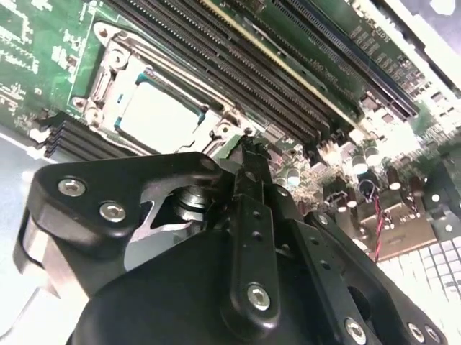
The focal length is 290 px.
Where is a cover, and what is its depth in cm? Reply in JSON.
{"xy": [209, 122], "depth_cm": 16.7}
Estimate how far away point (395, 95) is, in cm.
13.3
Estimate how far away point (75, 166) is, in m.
0.075
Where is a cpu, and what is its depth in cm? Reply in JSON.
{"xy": [155, 115], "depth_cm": 16.8}
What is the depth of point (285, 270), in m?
0.083
